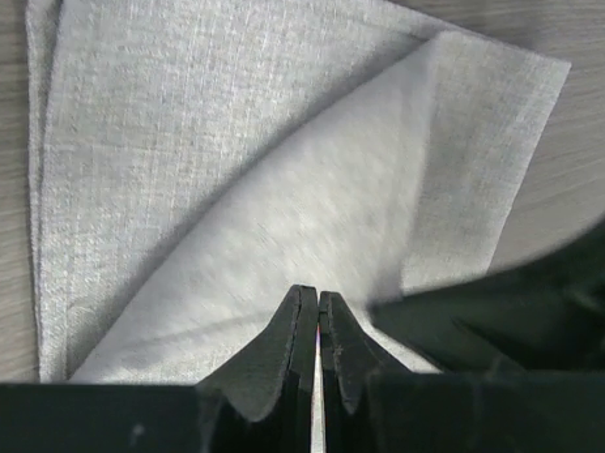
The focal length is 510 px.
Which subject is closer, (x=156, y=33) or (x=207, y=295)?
(x=156, y=33)

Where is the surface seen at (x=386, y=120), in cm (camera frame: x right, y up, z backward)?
(3.8, 4.8, -23.4)

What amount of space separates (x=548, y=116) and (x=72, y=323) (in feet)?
0.907

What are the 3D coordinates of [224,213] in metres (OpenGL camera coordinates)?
(-0.032, 0.005, -0.213)

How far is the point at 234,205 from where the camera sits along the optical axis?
0.699 ft

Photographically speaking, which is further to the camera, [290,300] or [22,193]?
[22,193]

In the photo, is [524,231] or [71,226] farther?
[524,231]

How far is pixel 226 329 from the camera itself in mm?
224

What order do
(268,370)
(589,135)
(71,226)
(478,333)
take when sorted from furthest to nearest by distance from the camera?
(589,135) > (478,333) > (71,226) > (268,370)

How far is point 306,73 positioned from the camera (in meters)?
0.210

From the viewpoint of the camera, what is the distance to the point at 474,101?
264mm

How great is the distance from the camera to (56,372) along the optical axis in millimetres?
208

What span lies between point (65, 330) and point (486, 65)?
23.1 centimetres

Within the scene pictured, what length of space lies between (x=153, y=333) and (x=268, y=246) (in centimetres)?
5.9

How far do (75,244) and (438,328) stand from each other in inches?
5.81

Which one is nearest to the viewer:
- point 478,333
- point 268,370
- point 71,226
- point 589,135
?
point 268,370

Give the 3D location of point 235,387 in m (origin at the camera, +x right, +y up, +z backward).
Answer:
(-0.010, -0.024, -0.076)

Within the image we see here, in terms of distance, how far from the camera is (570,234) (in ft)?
1.226

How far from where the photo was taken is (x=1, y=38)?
15.5 centimetres

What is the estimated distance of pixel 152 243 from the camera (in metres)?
0.207

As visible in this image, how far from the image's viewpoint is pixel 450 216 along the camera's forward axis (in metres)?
0.289

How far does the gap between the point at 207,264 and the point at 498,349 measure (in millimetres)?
124

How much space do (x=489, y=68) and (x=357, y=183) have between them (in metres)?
0.097
